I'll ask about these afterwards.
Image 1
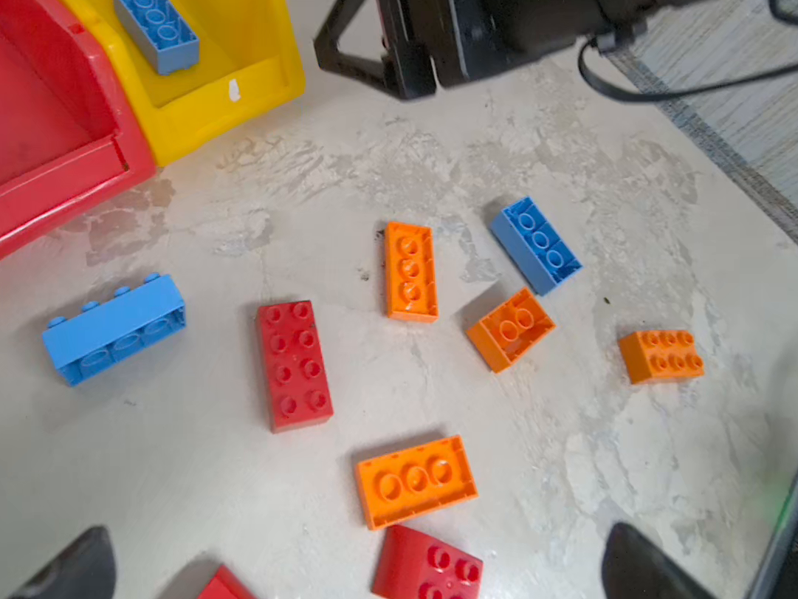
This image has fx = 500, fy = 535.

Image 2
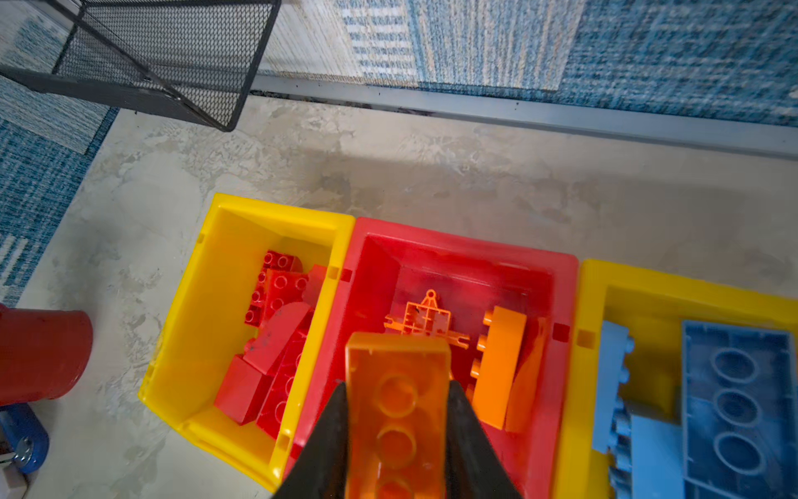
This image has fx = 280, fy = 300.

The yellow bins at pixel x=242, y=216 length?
7.2 inches
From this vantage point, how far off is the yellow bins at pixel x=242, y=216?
8.7 inches
